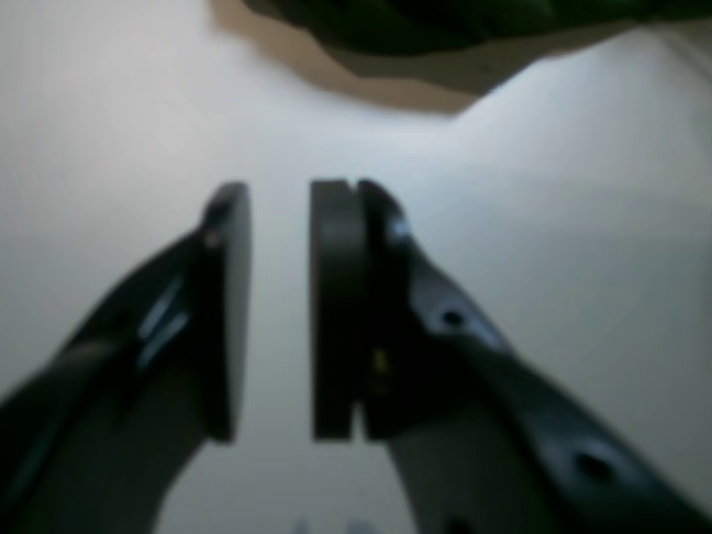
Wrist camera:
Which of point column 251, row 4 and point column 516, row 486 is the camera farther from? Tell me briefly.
Point column 251, row 4 is the more distant one.
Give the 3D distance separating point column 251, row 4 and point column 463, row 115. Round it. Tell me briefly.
~9 cm
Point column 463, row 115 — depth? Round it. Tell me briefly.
Around 21 cm.
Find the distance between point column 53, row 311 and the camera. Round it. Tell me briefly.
Close to 16 cm.
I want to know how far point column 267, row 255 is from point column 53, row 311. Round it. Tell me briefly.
It's about 6 cm.
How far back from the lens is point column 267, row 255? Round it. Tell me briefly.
Looks like 18 cm.
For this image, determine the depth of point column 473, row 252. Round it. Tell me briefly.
Looks like 19 cm.
